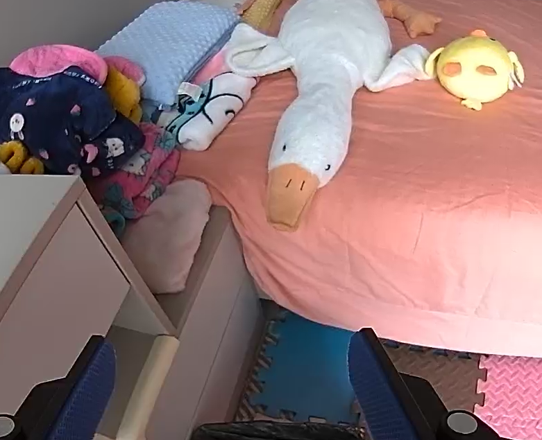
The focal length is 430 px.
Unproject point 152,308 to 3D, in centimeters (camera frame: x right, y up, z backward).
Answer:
(-16.4, -12.3, -56.7)

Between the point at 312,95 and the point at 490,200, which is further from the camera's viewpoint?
the point at 312,95

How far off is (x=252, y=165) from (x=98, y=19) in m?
0.682

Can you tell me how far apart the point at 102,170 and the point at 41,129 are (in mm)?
123

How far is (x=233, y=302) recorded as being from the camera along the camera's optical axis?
0.865 meters

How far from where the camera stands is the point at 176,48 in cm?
88.1

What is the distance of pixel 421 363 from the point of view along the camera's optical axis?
3.088ft

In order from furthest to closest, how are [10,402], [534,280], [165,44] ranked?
[165,44], [534,280], [10,402]

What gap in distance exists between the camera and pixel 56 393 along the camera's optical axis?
0.082 m

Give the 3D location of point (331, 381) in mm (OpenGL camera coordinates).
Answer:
(150, -385, -967)

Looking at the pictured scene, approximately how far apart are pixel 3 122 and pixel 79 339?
449 millimetres

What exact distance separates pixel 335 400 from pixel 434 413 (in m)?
0.940

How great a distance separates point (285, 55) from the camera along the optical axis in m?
0.928

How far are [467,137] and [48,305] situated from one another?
0.773 meters

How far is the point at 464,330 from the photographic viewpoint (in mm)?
847

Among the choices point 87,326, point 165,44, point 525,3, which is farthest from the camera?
point 525,3

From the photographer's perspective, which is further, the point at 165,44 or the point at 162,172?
the point at 165,44

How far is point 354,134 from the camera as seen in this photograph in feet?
2.658

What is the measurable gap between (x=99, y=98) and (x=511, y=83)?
839 millimetres

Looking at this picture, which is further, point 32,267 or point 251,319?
point 251,319

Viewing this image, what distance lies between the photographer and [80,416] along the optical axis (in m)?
0.083

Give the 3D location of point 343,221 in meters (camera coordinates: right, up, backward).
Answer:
(0.128, -0.002, -0.744)

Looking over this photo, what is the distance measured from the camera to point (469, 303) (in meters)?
0.782
